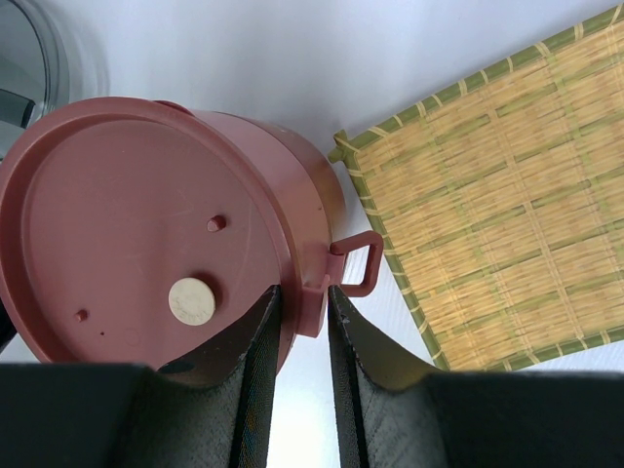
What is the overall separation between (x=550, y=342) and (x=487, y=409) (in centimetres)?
30.5

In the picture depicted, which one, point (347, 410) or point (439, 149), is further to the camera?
point (439, 149)

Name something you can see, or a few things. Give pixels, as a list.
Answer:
- side handle [359, 263]

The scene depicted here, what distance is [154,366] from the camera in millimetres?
178

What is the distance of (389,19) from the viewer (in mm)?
262

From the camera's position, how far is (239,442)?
0.062 m

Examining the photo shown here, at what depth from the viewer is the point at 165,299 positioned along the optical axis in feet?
0.554

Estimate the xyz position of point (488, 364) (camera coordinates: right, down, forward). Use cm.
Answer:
(13.5, 9.7, 29.0)

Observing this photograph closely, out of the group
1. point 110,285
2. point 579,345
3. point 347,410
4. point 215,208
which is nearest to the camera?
point 347,410

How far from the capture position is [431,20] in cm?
25.7

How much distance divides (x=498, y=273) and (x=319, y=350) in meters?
0.159

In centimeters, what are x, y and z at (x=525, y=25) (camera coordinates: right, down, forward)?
(13.8, -13.7, 24.5)

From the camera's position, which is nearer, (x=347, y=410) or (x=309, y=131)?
(x=347, y=410)

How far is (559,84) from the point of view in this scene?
0.242m

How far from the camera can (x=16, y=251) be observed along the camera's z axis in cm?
17.6

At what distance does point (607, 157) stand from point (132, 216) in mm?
288

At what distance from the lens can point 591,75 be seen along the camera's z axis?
0.236 metres

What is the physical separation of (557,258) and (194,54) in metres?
0.314
